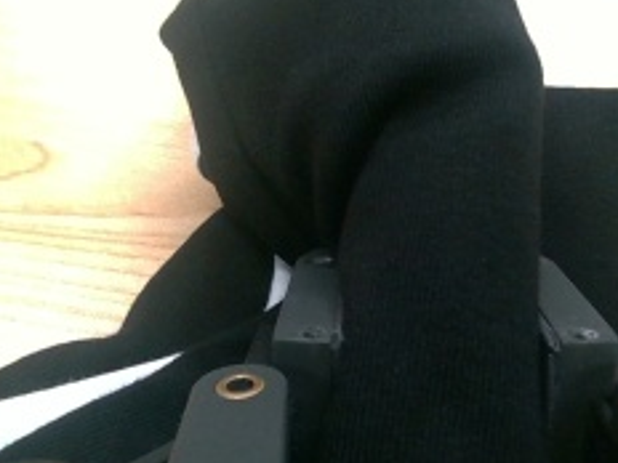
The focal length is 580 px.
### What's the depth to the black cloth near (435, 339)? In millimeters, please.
71 millimeters

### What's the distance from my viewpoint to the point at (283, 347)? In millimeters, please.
75 millimeters

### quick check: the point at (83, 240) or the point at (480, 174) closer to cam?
the point at (480, 174)

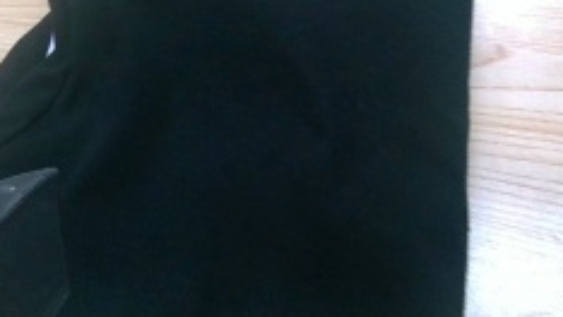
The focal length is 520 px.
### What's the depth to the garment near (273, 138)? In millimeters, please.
163 millimeters

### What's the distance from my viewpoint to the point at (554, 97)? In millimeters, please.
189 millimeters

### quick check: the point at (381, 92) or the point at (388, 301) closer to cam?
the point at (388, 301)

